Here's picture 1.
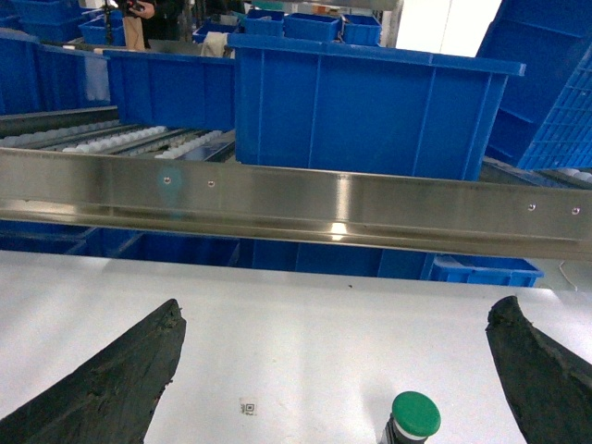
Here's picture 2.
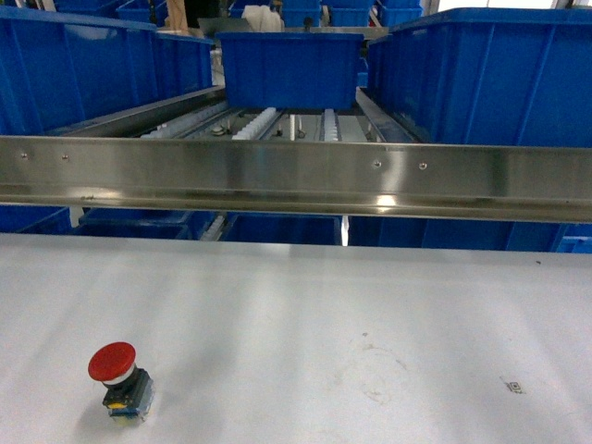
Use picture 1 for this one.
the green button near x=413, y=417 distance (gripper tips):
22.8 cm
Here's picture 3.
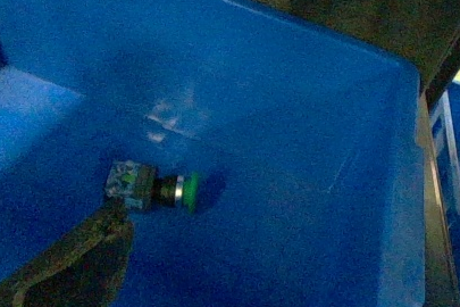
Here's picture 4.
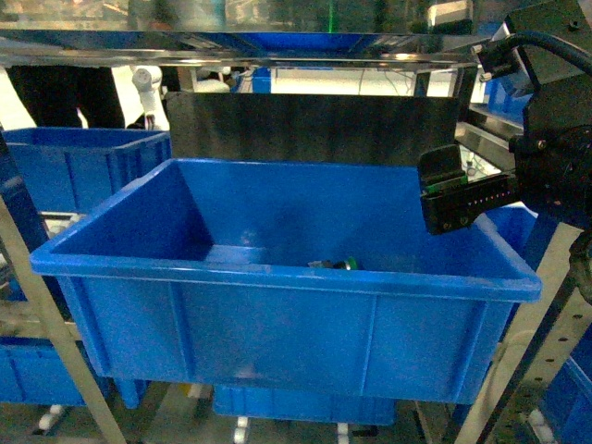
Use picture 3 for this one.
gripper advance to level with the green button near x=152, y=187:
22.7 cm
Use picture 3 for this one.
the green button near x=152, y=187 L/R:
left
